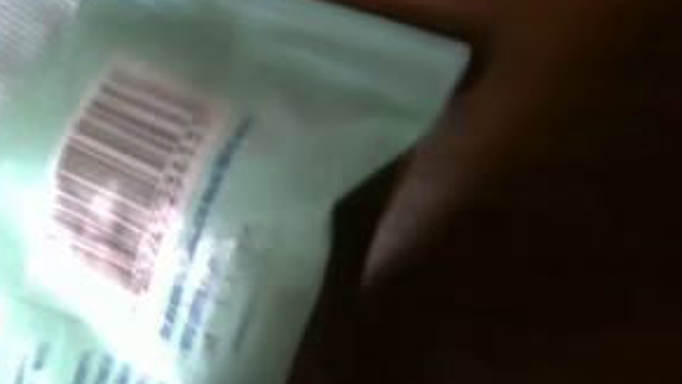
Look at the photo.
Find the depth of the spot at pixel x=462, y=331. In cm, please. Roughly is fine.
9 cm
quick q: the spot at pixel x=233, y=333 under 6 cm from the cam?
no
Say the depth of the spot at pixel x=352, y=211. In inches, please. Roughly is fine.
4 in
